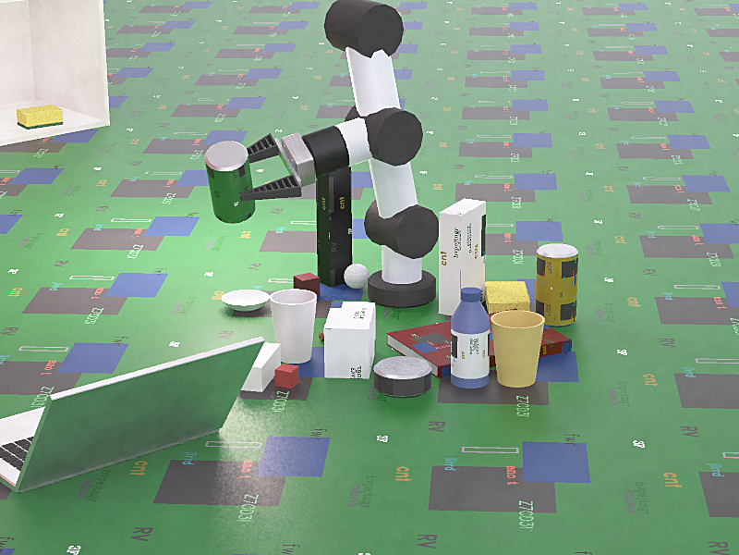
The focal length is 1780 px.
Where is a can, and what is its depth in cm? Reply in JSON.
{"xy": [557, 284], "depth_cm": 281.4}
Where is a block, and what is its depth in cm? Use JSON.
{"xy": [307, 283], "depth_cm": 297.3}
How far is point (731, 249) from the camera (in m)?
3.22
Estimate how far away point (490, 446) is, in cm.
240.2
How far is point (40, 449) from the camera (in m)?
2.21
